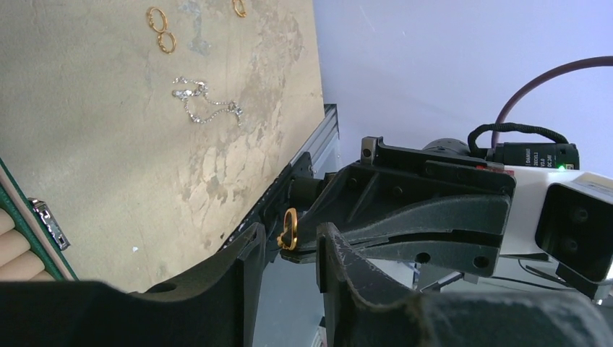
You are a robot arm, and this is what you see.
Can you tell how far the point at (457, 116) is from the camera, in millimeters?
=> 678mm
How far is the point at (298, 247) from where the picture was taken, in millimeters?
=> 158mm
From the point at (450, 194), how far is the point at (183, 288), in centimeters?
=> 16cm
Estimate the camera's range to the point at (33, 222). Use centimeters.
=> 17cm
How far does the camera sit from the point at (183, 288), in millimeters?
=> 69mm
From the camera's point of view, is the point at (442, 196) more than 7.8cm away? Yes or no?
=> yes
